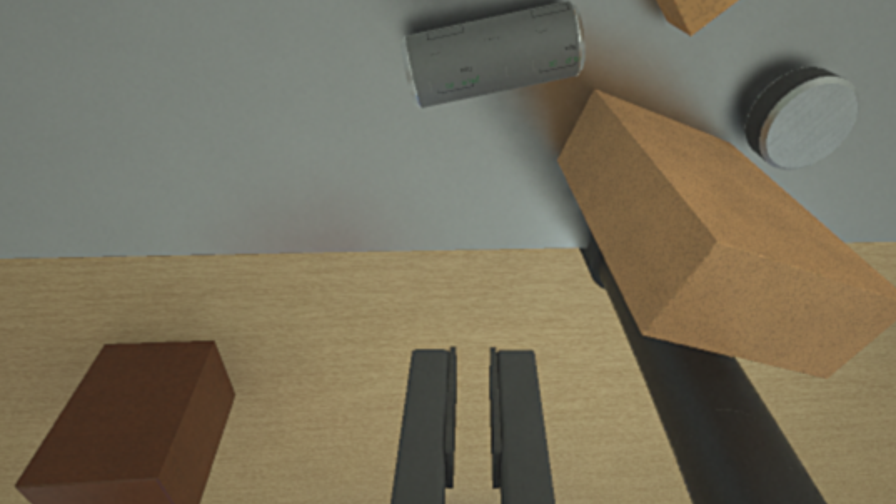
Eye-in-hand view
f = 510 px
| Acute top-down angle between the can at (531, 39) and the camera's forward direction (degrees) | 83 deg |
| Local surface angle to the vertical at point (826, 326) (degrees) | 90 deg |
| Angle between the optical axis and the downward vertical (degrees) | 36 deg |
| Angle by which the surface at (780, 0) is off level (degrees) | 0 deg |
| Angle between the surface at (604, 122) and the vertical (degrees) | 0 deg |
